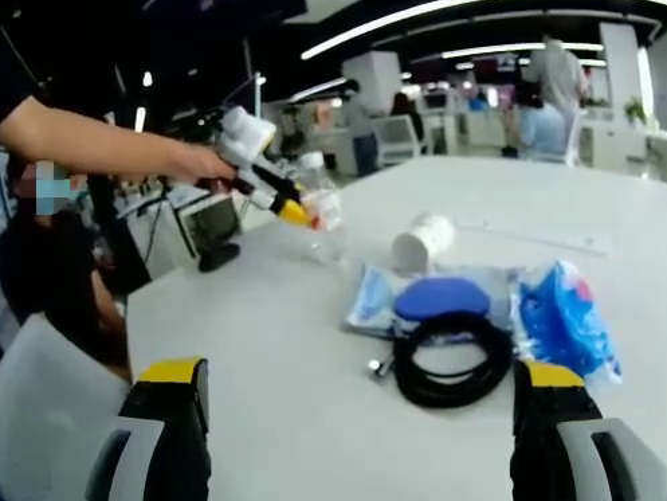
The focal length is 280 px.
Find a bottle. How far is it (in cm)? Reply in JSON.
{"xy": [321, 196], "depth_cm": 41.7}
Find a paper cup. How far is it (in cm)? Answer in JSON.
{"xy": [428, 237], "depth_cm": 34.8}
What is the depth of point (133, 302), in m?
0.452
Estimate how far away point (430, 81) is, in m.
3.206
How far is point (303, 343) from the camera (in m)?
0.302
